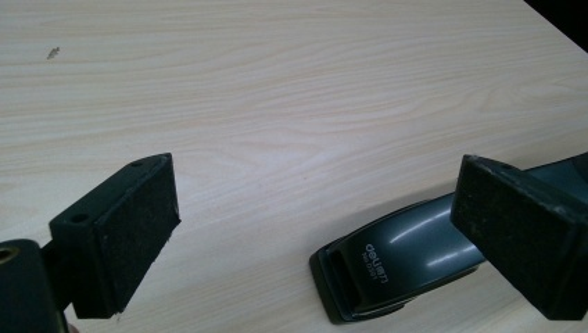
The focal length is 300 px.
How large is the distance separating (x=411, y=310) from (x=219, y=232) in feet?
0.454

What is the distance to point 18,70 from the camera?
0.772 feet

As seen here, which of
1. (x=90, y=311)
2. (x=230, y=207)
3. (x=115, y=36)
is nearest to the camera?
(x=90, y=311)

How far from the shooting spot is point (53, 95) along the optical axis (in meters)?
0.230

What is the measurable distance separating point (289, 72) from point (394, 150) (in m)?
0.126

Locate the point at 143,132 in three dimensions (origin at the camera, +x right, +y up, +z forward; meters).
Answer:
(-0.115, 0.026, 0.229)

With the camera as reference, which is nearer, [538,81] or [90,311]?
[90,311]

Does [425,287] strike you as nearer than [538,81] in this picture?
Yes

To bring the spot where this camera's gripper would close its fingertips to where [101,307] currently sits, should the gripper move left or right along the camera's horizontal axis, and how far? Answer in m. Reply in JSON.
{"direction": "left", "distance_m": 0.053}

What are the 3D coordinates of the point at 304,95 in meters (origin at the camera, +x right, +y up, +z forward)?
(0.010, 0.068, 0.286)

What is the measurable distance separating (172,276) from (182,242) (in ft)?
0.071

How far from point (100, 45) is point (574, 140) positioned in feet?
1.651

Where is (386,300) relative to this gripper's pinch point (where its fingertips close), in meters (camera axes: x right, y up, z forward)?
(0.040, -0.070, 0.049)

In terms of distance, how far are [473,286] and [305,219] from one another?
0.435 feet

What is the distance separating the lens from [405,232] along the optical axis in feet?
0.558

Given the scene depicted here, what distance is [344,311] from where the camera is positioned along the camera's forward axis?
179 mm

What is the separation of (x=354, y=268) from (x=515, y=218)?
111 mm

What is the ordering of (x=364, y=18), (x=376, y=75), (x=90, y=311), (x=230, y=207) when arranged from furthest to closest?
(x=364, y=18) → (x=376, y=75) → (x=230, y=207) → (x=90, y=311)

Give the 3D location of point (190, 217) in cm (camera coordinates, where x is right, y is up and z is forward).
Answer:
(-7.0, -3.4, 20.3)

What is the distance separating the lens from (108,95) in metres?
0.240

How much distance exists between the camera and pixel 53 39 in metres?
0.259

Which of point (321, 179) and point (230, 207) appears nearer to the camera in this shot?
point (230, 207)

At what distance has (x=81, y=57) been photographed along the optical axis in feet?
0.835

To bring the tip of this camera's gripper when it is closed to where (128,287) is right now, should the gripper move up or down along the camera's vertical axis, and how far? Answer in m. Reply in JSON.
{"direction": "down", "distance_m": 0.028}

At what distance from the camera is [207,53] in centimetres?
28.9

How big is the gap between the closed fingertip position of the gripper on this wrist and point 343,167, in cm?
14.3

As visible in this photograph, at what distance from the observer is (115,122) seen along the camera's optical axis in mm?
228
